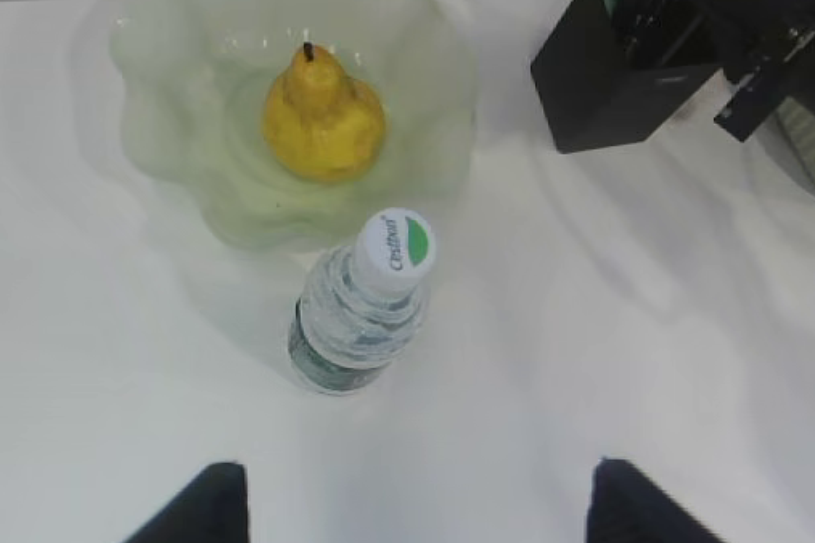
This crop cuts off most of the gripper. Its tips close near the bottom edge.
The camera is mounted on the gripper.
pointing at the yellow pear: required horizontal and vertical move
(1) 0.05 meters to the left, 0.01 meters up (2) 0.05 meters to the right, 0.01 meters up
(1) 0.05 meters to the left, 0.01 meters up
Measure the sideways offset of the pale green plate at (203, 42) from the jaws.
(1) 0.13 meters to the left (2) 0.13 meters to the right
(1) 0.13 meters to the left
What is the remaining forward travel for the fingers to reach the yellow pear?
(1) 0.08 meters (2) 0.17 meters (3) 0.36 meters (4) 0.04 meters
(3) 0.36 meters
How much more must the gripper move forward for its fingers to be level with the pale green plate?
(1) 0.25 meters (2) 0.42 meters
(2) 0.42 meters
I need to center on the bottle. Shift left or right?
(1) right (2) left
(2) left
